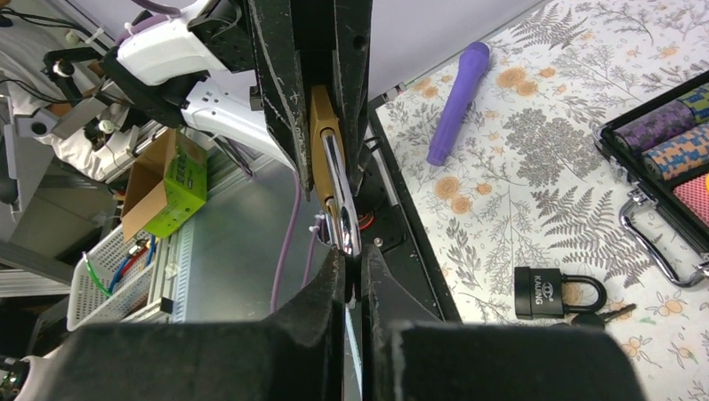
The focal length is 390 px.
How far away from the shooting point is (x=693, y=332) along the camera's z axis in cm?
34.9

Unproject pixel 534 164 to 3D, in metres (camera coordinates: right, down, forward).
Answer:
(0.245, -0.050, 0.522)

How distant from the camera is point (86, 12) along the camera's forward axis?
2.039ft

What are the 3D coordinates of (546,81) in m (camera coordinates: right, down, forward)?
(0.293, -0.182, 0.583)

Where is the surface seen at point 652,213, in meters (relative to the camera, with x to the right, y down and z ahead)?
(0.327, 0.015, 0.416)

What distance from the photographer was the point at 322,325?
2.73 inches

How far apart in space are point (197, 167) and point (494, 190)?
701mm

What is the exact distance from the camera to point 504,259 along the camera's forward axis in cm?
47.4

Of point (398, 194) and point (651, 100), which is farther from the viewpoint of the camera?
point (398, 194)

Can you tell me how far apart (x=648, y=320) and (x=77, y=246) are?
312.1 cm

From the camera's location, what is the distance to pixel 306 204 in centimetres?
71.5

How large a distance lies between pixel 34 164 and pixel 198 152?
176.4 centimetres

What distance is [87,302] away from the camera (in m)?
1.080

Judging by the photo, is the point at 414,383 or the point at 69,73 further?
the point at 69,73

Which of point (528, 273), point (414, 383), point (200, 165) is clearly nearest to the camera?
point (414, 383)

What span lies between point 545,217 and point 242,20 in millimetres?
404

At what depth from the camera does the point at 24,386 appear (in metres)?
0.727

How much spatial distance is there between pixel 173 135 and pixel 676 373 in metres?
0.909

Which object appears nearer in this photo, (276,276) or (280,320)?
(280,320)

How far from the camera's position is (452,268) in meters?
0.504

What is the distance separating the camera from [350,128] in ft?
0.681

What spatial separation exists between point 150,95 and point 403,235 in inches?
15.20

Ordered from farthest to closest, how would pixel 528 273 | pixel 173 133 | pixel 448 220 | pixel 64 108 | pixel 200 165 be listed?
pixel 200 165 → pixel 173 133 → pixel 64 108 → pixel 448 220 → pixel 528 273
